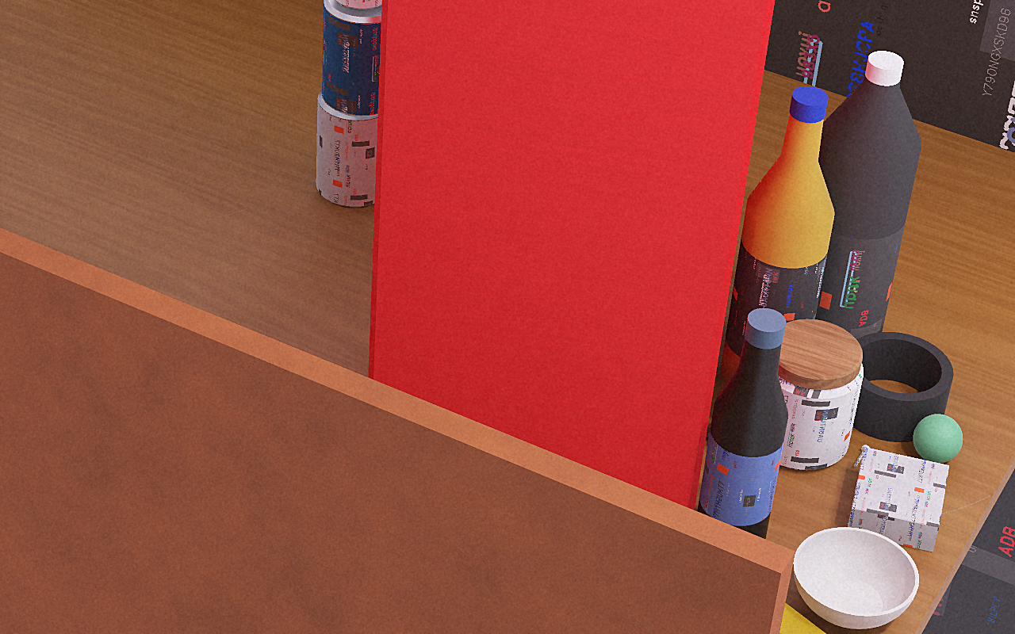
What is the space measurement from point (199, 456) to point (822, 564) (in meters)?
0.653

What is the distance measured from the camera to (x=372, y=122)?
2204mm

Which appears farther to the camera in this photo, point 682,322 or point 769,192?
point 769,192

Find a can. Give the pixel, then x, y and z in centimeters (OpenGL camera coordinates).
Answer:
(351,59), at (-14.5, 24.0, -215.1)

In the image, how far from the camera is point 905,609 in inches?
72.41

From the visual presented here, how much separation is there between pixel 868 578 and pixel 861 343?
0.858 ft

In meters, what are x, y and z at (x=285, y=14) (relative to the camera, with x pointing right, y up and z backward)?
(-0.244, 0.333, -2.543)

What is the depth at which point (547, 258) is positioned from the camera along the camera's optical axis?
177.5 centimetres

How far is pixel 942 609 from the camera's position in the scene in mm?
2809

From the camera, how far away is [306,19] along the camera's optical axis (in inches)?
99.91

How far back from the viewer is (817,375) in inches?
76.36

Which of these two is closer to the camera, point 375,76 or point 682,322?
point 682,322

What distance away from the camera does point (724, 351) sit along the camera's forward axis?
208.4cm

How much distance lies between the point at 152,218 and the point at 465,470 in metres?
0.978

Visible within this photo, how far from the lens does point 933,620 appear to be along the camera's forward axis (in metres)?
2.827

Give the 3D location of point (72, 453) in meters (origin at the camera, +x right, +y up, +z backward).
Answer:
(-0.282, -0.089, -1.498)

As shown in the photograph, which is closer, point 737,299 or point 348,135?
point 737,299

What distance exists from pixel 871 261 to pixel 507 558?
30.65 inches
